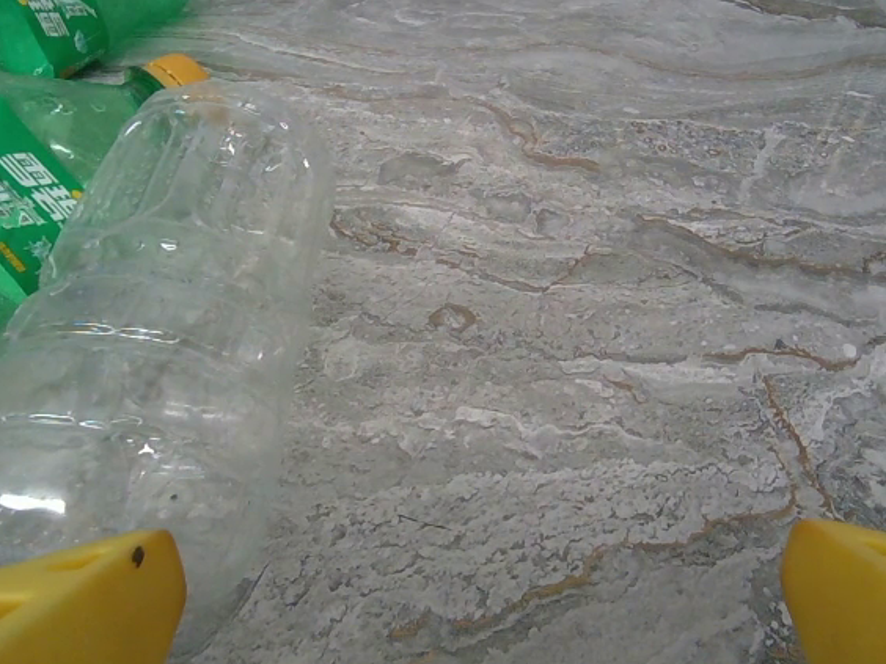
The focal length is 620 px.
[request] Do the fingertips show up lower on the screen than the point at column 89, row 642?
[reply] no
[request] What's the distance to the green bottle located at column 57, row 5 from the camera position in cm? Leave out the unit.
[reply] 25.3
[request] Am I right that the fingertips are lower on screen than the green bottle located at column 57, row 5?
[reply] yes
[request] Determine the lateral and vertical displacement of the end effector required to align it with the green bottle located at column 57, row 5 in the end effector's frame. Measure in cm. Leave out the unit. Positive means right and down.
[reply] (-17.5, -8.4)
